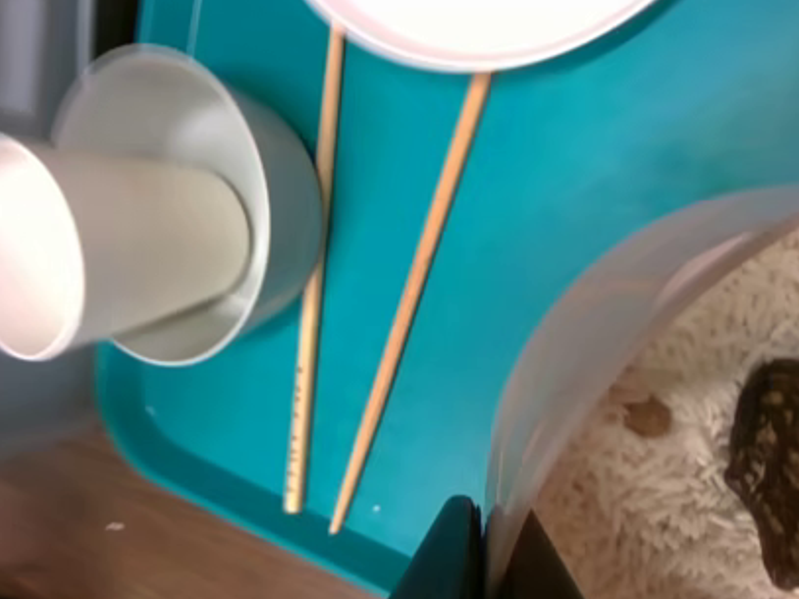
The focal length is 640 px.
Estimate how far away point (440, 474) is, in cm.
28.1
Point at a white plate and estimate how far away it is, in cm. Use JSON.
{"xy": [448, 8], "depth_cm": 23.6}
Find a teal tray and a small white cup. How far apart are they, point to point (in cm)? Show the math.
Teal tray: pixel (772, 79), depth ≈ 21.6 cm
Small white cup: pixel (95, 242), depth ≈ 20.5 cm
Offset in the image plane ≈ 23.1 cm
Depth offset = 21.6 − 20.5 = 1.1 cm
Distance = √(offset in the image plane² + depth offset²) = √(23.1² + 1.1²) = 23.1 cm
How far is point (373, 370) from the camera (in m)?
0.281
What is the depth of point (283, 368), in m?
0.297
